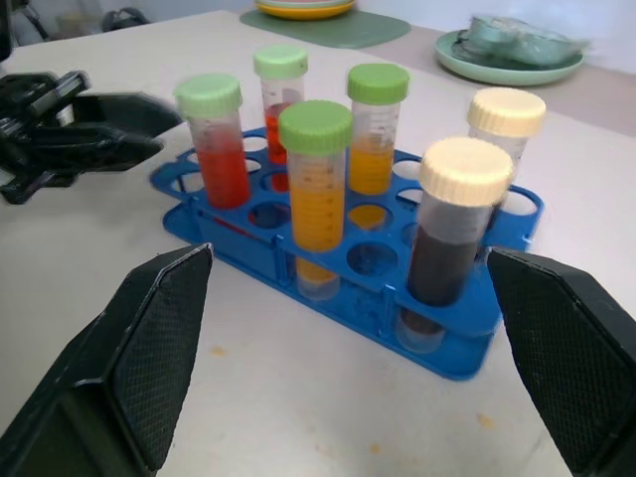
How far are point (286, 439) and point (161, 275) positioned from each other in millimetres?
149

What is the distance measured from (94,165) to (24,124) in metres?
0.041

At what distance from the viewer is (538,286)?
0.079m

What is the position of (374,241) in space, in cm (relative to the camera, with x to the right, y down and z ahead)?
(3.3, 0.2, 22.6)

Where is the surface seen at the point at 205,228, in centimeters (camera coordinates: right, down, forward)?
(-7.4, -0.7, 26.3)

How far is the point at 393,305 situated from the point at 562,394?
0.135m

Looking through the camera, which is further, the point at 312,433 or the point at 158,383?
the point at 312,433

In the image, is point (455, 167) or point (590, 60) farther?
point (590, 60)

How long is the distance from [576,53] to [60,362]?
0.647 meters

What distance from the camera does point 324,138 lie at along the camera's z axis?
17.2 cm

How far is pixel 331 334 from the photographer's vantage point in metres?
0.234

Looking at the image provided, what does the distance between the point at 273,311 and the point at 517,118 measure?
0.555 ft

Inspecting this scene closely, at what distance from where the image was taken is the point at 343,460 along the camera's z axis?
183mm

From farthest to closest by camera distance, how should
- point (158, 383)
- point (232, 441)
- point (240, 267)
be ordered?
point (240, 267)
point (232, 441)
point (158, 383)

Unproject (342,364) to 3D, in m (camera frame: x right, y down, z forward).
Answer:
(0.014, 0.070, 0.219)

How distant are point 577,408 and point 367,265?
0.522 ft

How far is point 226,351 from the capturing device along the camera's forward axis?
22.6cm

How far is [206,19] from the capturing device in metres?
0.781

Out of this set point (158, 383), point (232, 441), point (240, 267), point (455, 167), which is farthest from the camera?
point (240, 267)

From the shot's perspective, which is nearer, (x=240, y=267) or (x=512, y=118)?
(x=512, y=118)

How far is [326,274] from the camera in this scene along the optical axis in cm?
23.0

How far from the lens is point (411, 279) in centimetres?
19.1

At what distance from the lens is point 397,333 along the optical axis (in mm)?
218
